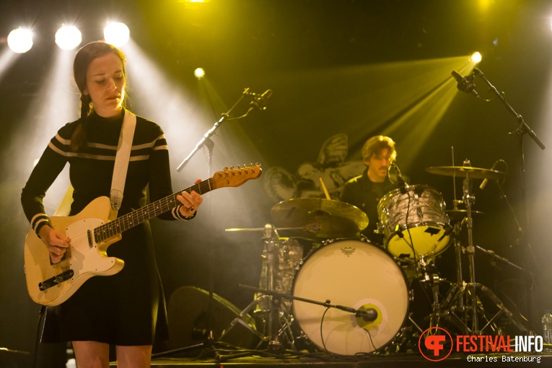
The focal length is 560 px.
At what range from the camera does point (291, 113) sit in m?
7.36

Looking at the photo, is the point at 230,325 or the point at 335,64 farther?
the point at 335,64

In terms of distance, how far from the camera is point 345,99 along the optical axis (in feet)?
24.2

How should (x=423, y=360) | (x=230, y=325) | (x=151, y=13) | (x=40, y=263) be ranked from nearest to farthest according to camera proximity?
(x=40, y=263)
(x=423, y=360)
(x=230, y=325)
(x=151, y=13)

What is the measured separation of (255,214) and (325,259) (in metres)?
2.30

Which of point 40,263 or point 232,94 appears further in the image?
point 232,94

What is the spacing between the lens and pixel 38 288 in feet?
8.95

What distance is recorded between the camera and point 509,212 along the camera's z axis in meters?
6.98

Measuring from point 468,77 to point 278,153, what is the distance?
9.14 ft

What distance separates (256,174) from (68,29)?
4529 mm

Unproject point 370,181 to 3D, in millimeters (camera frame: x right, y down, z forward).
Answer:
(1110, -30, 6621)

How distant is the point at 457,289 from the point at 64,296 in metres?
4.15

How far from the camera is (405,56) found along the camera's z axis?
732 centimetres

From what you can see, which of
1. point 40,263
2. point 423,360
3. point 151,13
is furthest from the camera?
point 151,13

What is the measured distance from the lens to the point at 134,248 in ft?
8.76

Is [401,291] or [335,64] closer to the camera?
[401,291]

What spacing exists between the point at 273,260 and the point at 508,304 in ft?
10.4

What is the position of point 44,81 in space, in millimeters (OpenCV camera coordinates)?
(-2746, -1211, 6688)

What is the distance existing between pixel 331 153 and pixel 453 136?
157 centimetres

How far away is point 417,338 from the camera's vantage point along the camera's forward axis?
557 centimetres

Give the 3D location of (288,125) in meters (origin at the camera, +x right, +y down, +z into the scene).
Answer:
(0.17, -0.76, 7.34)

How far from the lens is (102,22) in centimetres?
664

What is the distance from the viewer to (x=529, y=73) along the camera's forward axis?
7027 millimetres
